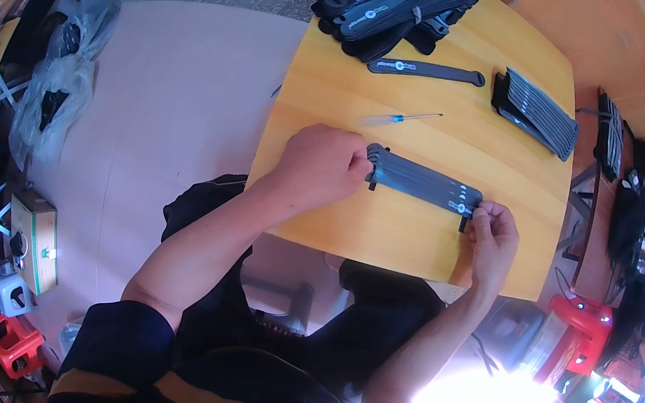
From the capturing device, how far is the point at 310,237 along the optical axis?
0.339 metres

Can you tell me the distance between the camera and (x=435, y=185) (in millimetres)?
344

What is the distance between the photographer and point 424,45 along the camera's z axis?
31.5 centimetres

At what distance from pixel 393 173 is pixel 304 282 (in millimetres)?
630

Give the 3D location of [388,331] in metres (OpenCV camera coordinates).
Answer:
(0.102, 0.202, 0.366)

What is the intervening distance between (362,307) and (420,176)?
229 mm

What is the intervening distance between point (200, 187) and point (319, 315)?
0.644 metres

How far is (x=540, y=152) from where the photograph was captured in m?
0.377

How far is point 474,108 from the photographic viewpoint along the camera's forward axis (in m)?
0.344

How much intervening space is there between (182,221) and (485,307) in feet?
1.433

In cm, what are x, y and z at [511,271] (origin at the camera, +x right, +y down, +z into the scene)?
(40.3, 15.0, 44.2)

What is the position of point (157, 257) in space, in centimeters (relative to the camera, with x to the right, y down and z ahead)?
(-19.6, 6.7, 26.3)

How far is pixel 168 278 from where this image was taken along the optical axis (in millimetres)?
251

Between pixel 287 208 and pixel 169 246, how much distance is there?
0.478 ft

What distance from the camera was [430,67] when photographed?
0.332 metres

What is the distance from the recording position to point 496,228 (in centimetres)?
32.8

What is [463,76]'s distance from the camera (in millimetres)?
338
